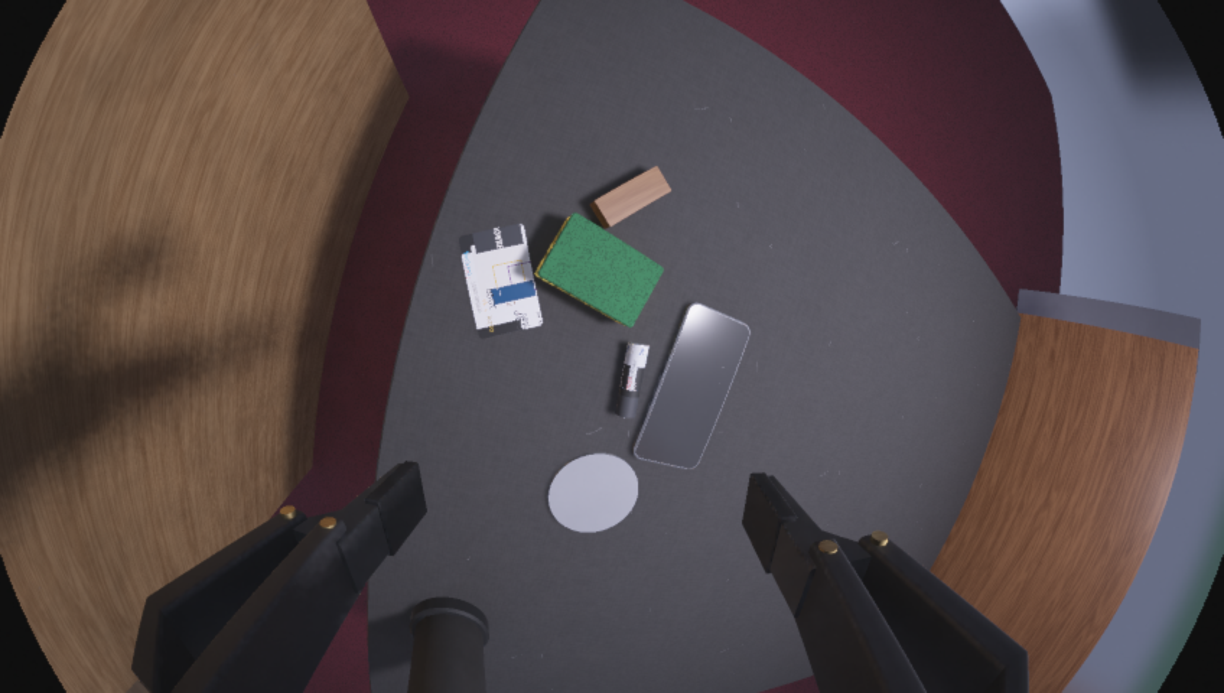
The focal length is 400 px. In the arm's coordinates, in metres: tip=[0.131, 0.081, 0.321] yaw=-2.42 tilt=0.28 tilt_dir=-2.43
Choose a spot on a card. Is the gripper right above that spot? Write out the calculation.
Card: at (500, 280)
Spot straight below the gripper: (527, 358)
Error right in the picture ≈ -0.022 m
Error up in the picture ≈ 0.064 m
Picture right, in the arm's axes = (cos(yaw), sin(yaw)) = (cos(-2.42), sin(-2.42)) = (-0.751, -0.661)
Picture up, in the arm's axes = (-sin(yaw), cos(yaw)) = (0.661, -0.751)
Move = error right * picture right + error up * picture up = -0.022 * (-0.751, -0.661) + 0.064 * (0.661, -0.751) = (0.059, -0.034) m
Target = tip + move = (0.131, 0.081) + (0.059, -0.034) = (0.190, 0.047) m
Length of the move = sqrt(0.059^2 + (-0.034)^2) = 0.068 m
Lined up (within 0.02 m)? 0.068 >= 0.02, so no
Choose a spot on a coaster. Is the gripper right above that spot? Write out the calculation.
Coaster: at (592, 493)
Spot straight below the gripper: (527, 358)
Error right in the picture ≈ 0.055 m
Error up in the picture ≈ -0.133 m
Picture right, in the arm's axes = (cos(yaw), sin(yaw)) = (cos(-2.42), sin(-2.42)) = (-0.751, -0.661)
Picture up, in the arm's axes = (-sin(yaw), cos(yaw)) = (0.661, -0.751)
Move = error right * picture right + error up * picture up = 0.055 * (-0.751, -0.661) + (-0.133) * (0.661, -0.751) = (-0.129, 0.064) m
Target = tip + move = (0.131, 0.081) + (-0.129, 0.064) = (0.002, 0.145) m
Length of the move = sqrt((-0.129)^2 + 0.064^2) = 0.144 m
Lined up (within 0.02 m)? 0.144 >= 0.02, so no
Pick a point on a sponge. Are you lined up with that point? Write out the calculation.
Sponge: at (599, 270)
Spot straight below the gripper: (527, 358)
Error right in the picture ≈ 0.054 m
Error up in the picture ≈ 0.072 m
Picture right, in the arm's axes = (cos(yaw), sin(yaw)) = (cos(-2.42), sin(-2.42)) = (-0.751, -0.661)
Picture up, in the arm's axes = (-sin(yaw), cos(yaw)) = (0.661, -0.751)
Move = error right * picture right + error up * picture up = 0.054 * (-0.751, -0.661) + 0.072 * (0.661, -0.751) = (0.007, -0.090) m
Target = tip + move = (0.131, 0.081) + (0.007, -0.090) = (0.138, -0.009) m
Length of the move = sqrt(0.007^2 + (-0.090)^2) = 0.090 m
Lined up (within 0.02 m)? 0.090 >= 0.02, so no
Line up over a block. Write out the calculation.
Block: at (630, 197)
Spot straight below the gripper: (527, 358)
Error right in the picture ≈ 0.082 m
Error up in the picture ≈ 0.134 m
Picture right, in the arm's axes = (cos(yaw), sin(yaw)) = (cos(-2.42), sin(-2.42)) = (-0.751, -0.661)
Picture up, in the arm's axes = (-sin(yaw), cos(yaw)) = (0.661, -0.751)
Move = error right * picture right + error up * picture up = 0.082 * (-0.751, -0.661) + 0.134 * (0.661, -0.751) = (0.027, -0.155) m
Target = tip + move = (0.131, 0.081) + (0.027, -0.155) = (0.158, -0.074) m
Length of the move = sqrt(0.027^2 + (-0.155)^2) = 0.157 m
Lined up before moving (within 0.02 m)? 0.157 >= 0.02, so no
